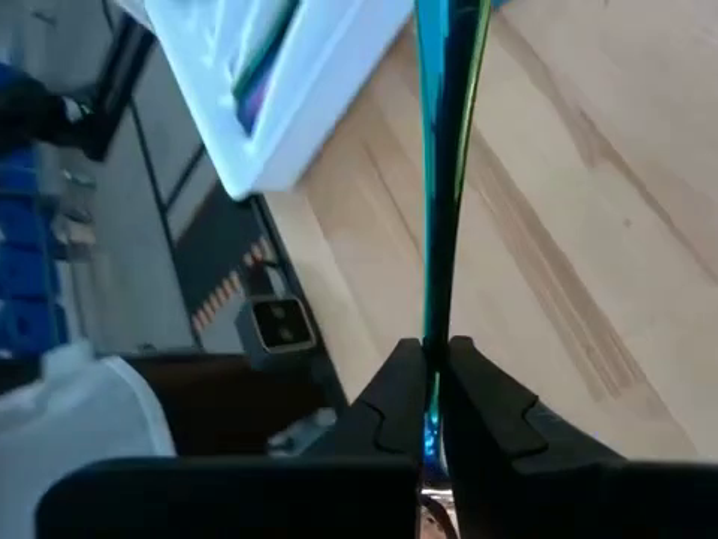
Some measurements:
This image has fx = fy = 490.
Determine the distance from the spot at pixel (x=81, y=322) to the spot at pixel (x=458, y=50). (Unit: millimetres) approx. 3451mm
Not the pixel distance, the real one: how far is the spot at pixel (x=87, y=488) from the spot at pixel (x=403, y=373) (millimetres)? approx. 55mm
The spot at pixel (x=458, y=50) is it farther from camera than the spot at pixel (x=371, y=343)? Yes or no? no
